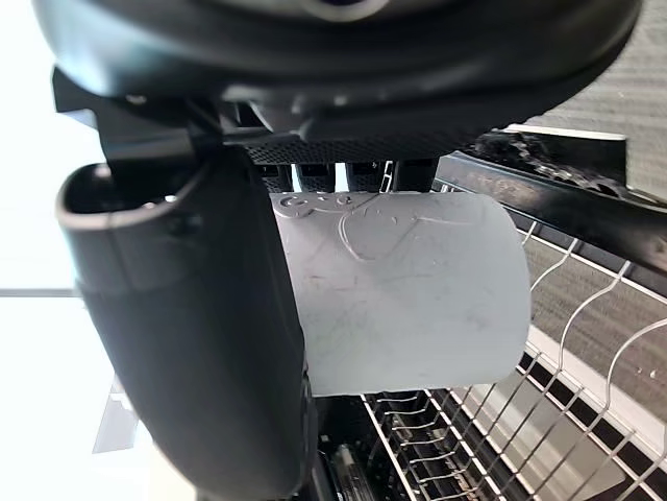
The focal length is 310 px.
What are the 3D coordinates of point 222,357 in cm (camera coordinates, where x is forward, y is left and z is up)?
(5.4, 2.0, -1.7)

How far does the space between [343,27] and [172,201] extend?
0.03 meters

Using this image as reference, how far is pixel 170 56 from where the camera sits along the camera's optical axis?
41mm

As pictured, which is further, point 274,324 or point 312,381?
point 312,381

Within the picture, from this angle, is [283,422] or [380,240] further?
[380,240]

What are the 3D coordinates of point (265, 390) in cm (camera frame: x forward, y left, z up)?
(6.2, 1.5, -2.7)

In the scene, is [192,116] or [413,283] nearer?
[192,116]

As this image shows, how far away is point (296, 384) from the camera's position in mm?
71

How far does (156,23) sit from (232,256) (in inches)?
1.25

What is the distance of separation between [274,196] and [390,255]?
40 mm

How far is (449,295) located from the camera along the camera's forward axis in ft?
0.30

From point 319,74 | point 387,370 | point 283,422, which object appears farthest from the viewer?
point 387,370

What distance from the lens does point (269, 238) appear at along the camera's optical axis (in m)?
0.06

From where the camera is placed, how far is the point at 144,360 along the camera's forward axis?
0.05 metres

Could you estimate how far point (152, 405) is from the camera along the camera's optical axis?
55 mm

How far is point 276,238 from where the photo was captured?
0.212 feet

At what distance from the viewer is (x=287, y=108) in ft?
0.17

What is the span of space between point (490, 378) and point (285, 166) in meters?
0.10

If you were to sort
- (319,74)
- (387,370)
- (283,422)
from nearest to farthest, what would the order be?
(319,74) < (283,422) < (387,370)

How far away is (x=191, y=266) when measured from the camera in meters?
0.05

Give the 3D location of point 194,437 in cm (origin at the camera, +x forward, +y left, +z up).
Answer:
(6.0, 2.8, -3.5)

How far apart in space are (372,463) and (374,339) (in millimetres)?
403
